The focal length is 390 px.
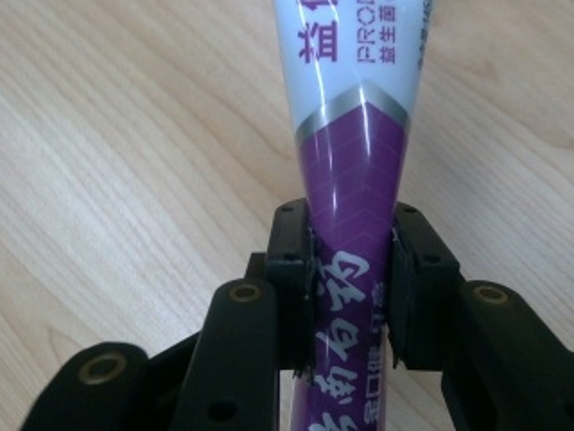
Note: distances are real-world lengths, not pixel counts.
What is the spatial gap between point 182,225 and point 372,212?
112mm

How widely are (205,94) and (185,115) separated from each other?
0.01 metres

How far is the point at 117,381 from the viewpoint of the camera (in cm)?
5.7

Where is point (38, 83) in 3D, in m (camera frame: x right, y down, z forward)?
(-0.116, -0.062, 0.187)

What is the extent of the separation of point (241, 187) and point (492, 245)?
0.371ft

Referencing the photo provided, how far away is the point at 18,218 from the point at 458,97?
0.678 feet

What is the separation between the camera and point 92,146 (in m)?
0.18

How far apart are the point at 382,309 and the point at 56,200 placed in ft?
0.52

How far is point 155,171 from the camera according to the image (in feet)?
0.59

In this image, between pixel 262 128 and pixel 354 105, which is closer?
pixel 354 105

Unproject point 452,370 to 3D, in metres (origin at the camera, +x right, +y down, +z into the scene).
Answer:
(0.033, 0.031, 0.075)

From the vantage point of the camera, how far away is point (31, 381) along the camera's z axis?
0.17 meters

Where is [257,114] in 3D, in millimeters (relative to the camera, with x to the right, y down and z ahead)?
(-13, -46, 178)

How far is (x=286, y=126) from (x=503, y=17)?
0.11m

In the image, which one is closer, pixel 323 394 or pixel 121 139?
pixel 323 394

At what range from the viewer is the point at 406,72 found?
78mm

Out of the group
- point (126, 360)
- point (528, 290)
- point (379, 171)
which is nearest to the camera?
point (126, 360)

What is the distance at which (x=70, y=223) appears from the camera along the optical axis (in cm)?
17.9

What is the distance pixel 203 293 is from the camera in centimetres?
17.1

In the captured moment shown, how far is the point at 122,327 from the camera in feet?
0.56

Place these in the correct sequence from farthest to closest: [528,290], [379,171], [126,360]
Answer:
[528,290], [379,171], [126,360]

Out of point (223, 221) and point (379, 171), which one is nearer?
point (379, 171)

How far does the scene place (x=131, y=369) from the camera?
0.06 meters
